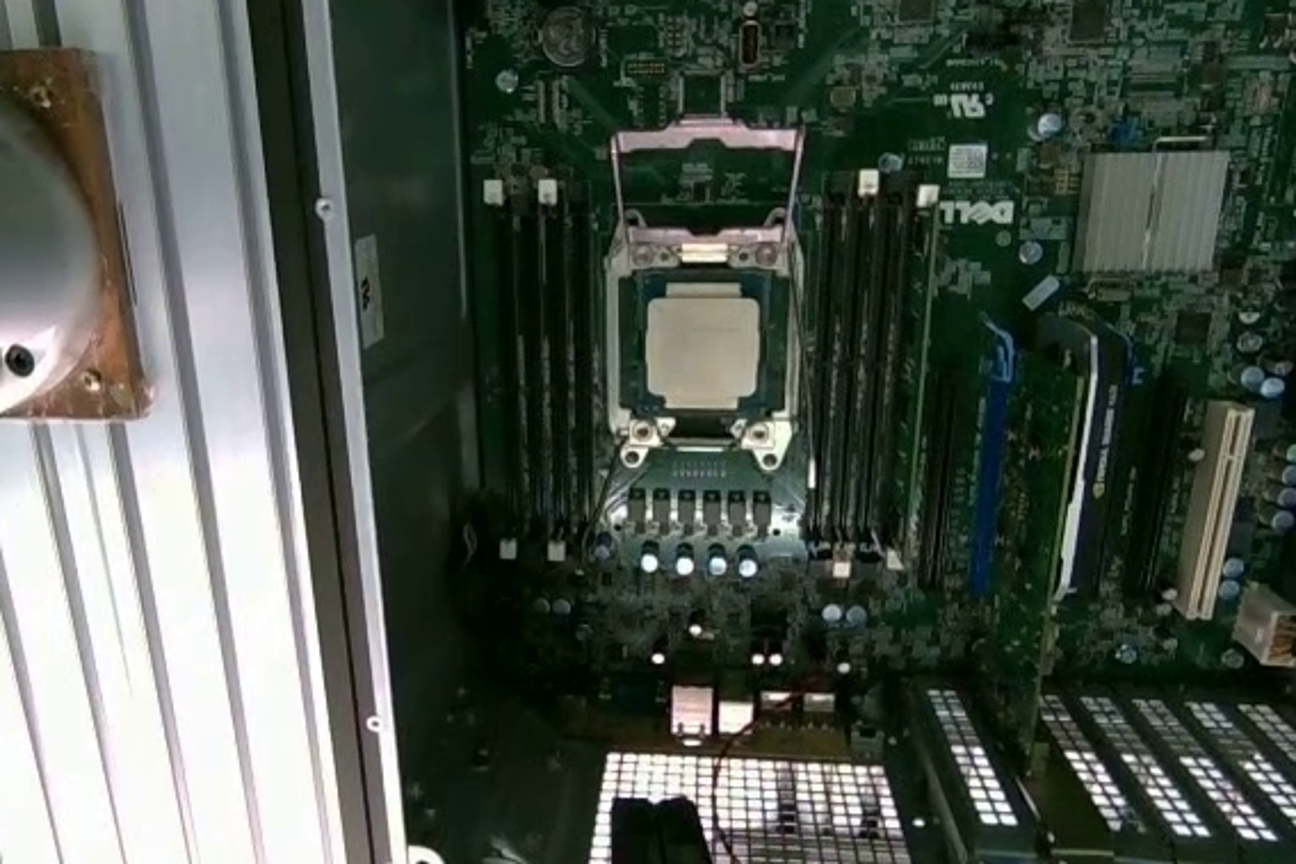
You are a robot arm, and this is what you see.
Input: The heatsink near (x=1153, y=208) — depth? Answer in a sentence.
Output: That's 0.316 meters.
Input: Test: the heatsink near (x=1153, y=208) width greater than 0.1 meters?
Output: No.
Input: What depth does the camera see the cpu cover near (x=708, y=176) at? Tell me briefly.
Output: 0.338 meters from the camera.
